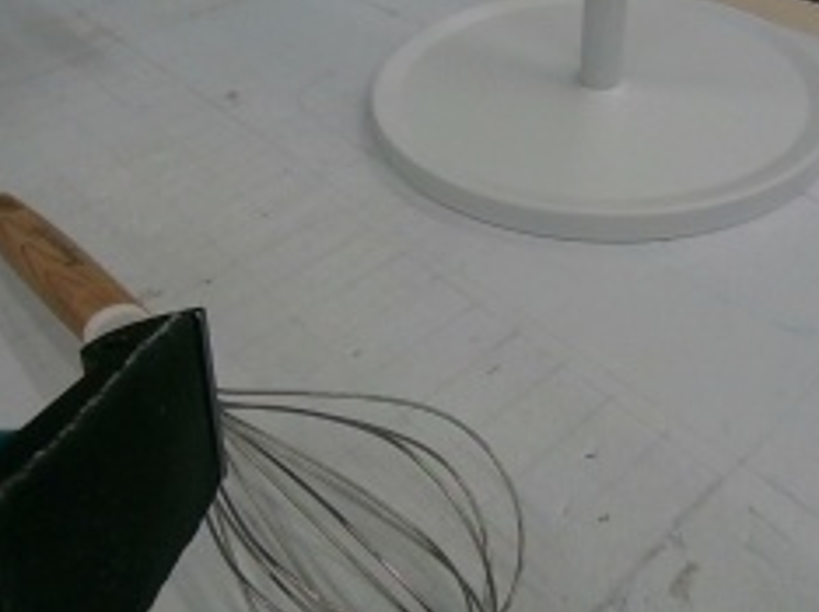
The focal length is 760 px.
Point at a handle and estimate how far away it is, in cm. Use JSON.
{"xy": [92, 306], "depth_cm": 22.7}
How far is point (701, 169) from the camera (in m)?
0.291
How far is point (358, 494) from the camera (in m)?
0.199
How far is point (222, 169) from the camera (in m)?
0.322
